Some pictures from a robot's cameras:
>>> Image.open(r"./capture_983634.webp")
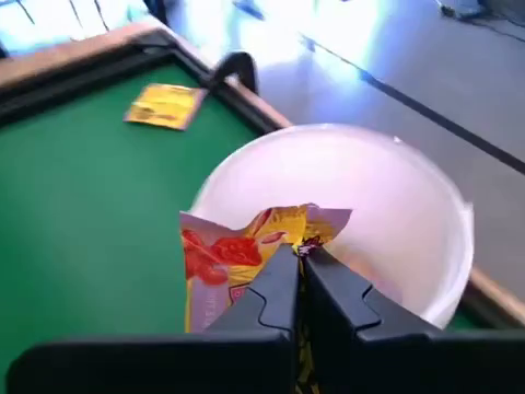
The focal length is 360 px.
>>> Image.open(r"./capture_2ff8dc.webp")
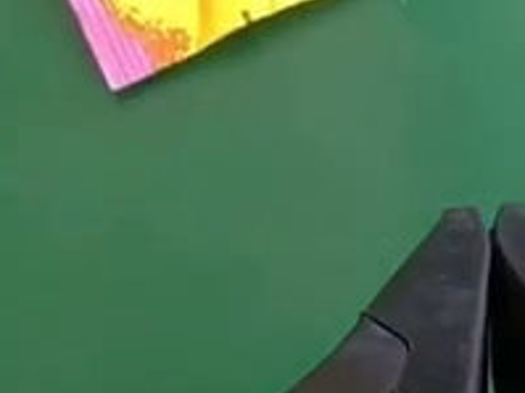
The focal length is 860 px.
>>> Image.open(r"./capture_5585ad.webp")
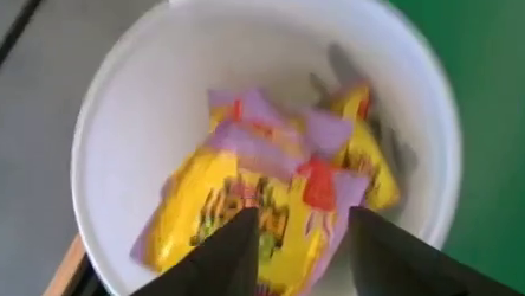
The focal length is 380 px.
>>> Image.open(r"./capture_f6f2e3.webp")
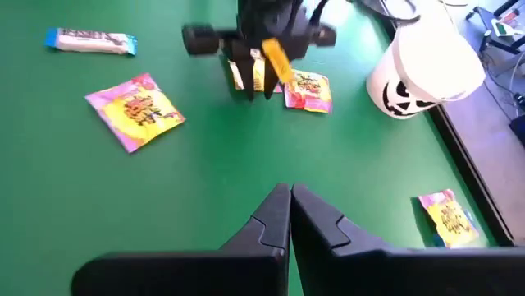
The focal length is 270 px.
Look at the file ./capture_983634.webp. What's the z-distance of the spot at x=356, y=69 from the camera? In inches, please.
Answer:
84.1 inches.
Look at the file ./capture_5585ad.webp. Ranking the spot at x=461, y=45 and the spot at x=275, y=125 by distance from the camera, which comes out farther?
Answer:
The spot at x=461, y=45.
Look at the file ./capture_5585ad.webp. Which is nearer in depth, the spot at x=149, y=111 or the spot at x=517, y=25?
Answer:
The spot at x=149, y=111.
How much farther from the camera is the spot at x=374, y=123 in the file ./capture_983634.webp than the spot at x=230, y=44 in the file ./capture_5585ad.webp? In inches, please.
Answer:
63.4 inches.
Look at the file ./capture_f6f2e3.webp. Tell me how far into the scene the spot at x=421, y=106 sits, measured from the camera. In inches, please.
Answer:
16.7 inches.
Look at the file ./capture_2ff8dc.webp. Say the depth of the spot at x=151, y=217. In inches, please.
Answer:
7.8 inches.
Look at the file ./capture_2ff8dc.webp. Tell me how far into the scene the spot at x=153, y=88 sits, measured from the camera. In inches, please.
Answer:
8.1 inches.
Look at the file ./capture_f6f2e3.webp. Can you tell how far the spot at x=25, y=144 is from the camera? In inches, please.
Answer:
10.2 inches.
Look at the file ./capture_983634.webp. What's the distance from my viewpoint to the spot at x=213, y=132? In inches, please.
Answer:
16.8 inches.
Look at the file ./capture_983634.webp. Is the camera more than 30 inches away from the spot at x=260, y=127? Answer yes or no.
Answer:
No.
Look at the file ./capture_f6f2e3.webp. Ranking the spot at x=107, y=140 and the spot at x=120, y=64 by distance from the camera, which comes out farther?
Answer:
The spot at x=120, y=64.
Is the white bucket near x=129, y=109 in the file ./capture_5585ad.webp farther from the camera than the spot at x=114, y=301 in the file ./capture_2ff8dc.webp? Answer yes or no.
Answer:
No.
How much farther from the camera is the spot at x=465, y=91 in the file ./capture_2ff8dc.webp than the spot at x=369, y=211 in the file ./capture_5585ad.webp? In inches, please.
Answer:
4.0 inches.
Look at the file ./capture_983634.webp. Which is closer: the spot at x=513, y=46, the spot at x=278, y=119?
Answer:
The spot at x=278, y=119.
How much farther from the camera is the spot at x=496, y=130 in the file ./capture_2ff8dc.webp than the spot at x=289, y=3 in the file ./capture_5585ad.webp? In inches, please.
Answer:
1.4 inches.
